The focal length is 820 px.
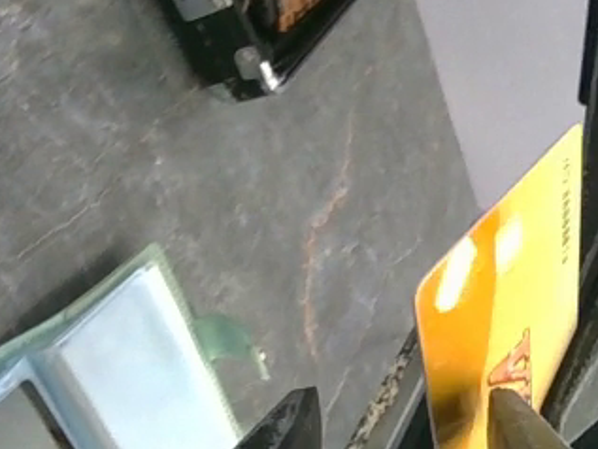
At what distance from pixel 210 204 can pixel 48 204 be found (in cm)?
9.7

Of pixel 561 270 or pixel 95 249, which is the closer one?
pixel 561 270

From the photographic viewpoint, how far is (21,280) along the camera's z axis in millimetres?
298

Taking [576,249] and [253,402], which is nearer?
[576,249]

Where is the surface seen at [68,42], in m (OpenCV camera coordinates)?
(-0.087, -0.069, 0.341)

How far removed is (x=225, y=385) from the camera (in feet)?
1.25

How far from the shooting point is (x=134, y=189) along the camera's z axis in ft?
1.17

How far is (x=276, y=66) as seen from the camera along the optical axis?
396 millimetres

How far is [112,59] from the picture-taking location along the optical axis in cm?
36.0

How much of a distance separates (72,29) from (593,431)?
34.5 centimetres

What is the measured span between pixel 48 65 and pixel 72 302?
3.54 inches

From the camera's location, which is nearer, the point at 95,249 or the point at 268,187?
the point at 95,249

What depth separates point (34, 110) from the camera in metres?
0.32

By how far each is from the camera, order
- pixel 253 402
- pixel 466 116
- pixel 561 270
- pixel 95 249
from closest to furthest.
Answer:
pixel 561 270 → pixel 95 249 → pixel 253 402 → pixel 466 116

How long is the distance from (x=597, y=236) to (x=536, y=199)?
0.05m

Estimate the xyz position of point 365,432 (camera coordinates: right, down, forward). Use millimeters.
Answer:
(40, 126, 485)

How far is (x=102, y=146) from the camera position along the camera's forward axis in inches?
13.58

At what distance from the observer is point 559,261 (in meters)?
0.15

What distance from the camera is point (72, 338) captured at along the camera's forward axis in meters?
0.29

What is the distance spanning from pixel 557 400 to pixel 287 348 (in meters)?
0.27

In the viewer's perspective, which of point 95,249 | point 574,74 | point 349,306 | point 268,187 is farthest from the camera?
point 574,74

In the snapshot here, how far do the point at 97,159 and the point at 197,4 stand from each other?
0.279 ft

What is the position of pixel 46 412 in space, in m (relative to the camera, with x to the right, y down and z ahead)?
(-0.083, 0.063, 0.280)
